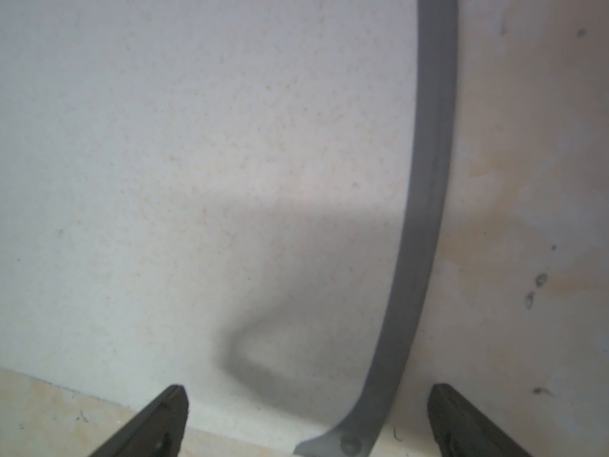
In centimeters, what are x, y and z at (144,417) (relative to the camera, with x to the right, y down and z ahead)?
(-4.6, 5.1, 7.2)

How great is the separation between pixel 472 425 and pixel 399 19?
11.0cm

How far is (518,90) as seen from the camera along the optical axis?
0.07 meters

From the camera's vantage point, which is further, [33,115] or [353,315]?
[33,115]

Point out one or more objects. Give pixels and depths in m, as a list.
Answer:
- dark grey end strip [429, 197]: 0.082 m

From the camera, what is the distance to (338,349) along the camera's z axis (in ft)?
0.31

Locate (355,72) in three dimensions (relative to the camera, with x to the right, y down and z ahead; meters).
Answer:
(0.016, -0.045, 0.081)

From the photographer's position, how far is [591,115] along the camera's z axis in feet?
0.23

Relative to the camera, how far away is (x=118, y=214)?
107 millimetres

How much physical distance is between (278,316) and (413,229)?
57 mm

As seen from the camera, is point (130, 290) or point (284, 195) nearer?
point (284, 195)

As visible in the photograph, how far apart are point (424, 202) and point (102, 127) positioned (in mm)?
124

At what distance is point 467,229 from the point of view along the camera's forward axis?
0.265 feet

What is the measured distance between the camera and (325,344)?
0.311ft

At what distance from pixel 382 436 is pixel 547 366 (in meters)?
0.06

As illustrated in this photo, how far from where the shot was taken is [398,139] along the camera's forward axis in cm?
8.1

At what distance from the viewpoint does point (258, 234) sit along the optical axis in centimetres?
9.5

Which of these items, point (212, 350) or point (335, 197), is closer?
point (335, 197)
